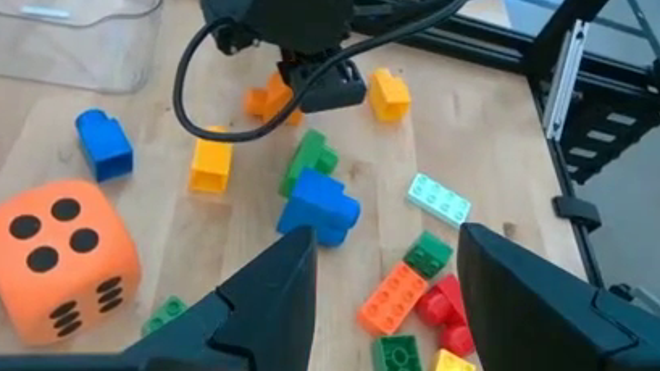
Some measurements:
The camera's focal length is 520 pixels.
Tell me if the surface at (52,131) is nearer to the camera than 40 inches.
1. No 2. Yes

2

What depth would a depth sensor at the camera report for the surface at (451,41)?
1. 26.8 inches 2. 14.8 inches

1

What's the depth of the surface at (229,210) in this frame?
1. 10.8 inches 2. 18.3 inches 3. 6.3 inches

2

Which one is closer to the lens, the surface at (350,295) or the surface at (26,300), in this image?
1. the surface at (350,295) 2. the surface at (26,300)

2

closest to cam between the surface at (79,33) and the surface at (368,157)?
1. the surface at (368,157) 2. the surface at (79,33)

2

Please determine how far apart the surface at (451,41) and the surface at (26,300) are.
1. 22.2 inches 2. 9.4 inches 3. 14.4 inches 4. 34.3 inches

1

